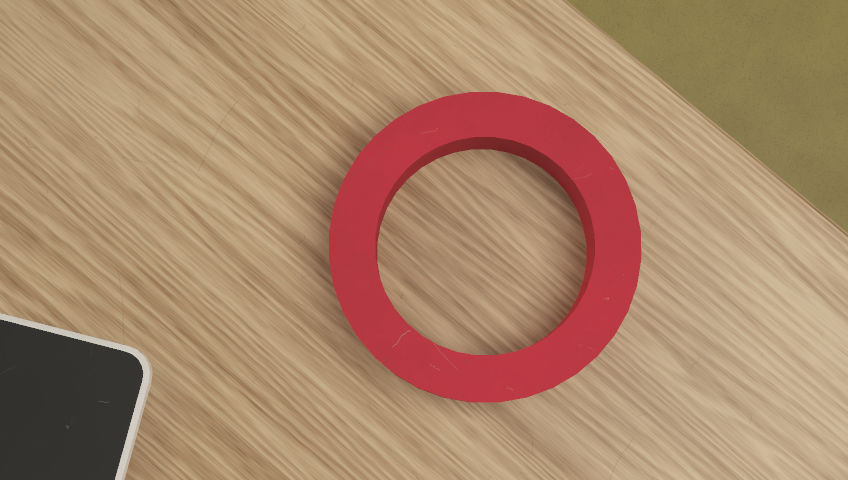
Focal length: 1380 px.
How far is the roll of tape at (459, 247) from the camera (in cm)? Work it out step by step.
True size ≈ 10.7 cm
Edges: (329, 247), (640, 247)
Size in pixels = 640 - 329 = 311 px
Distance = focal length · true size / size in pixels = 1380 · 10.7 / 311 = 47.5 cm
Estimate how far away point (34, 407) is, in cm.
48.5
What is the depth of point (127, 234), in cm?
50.1
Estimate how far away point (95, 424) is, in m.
0.485
